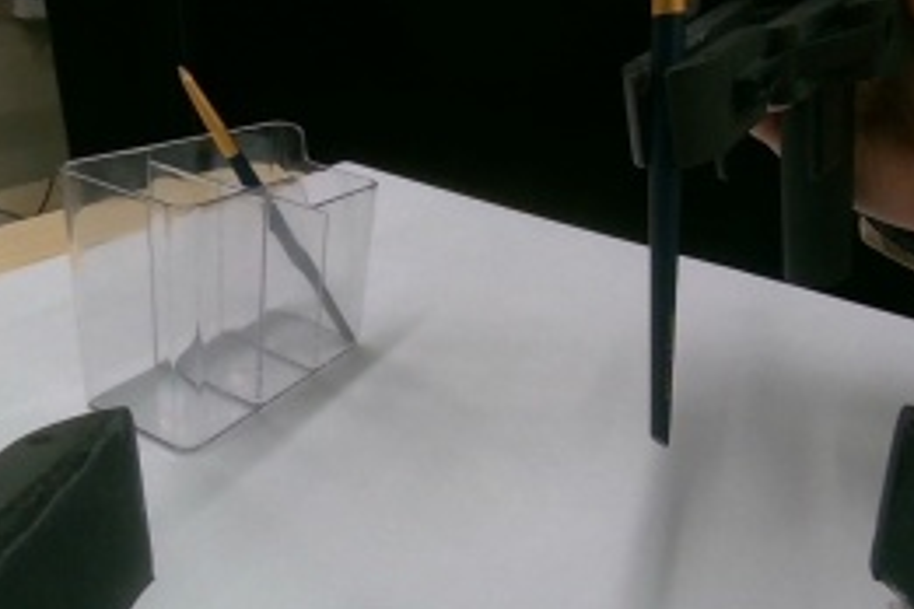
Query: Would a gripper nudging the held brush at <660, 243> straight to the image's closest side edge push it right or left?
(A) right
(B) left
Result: A
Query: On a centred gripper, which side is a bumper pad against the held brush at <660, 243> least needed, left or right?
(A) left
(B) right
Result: A
